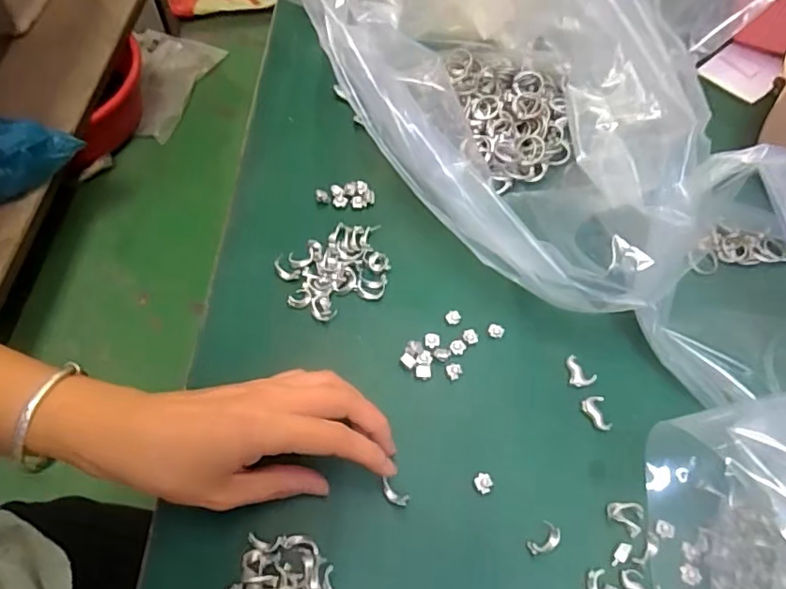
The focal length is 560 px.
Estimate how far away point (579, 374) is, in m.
0.336
